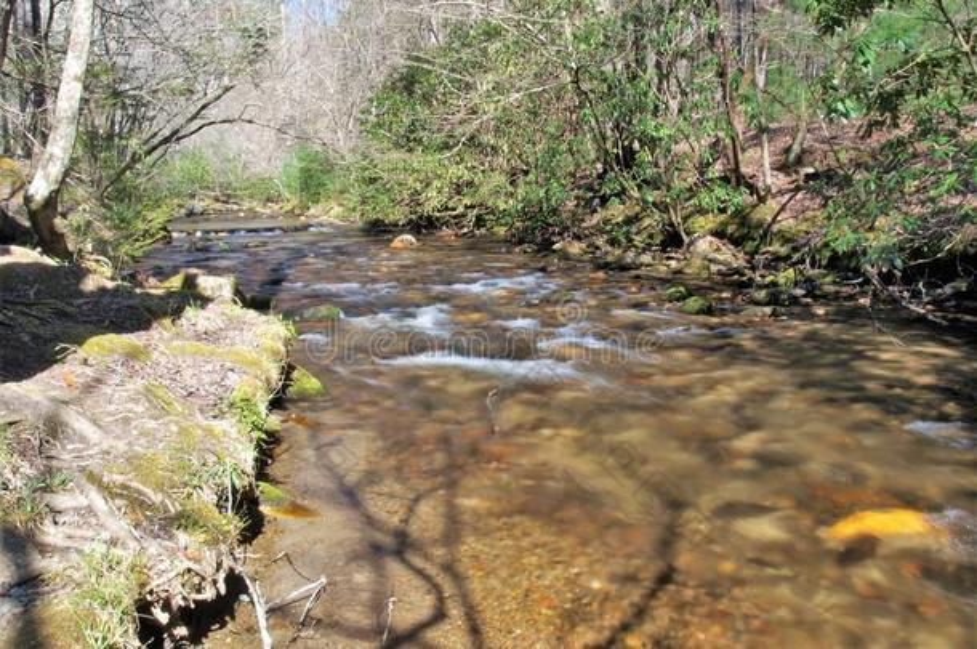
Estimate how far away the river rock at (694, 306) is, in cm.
864.1
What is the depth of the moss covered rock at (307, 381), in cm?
586.3
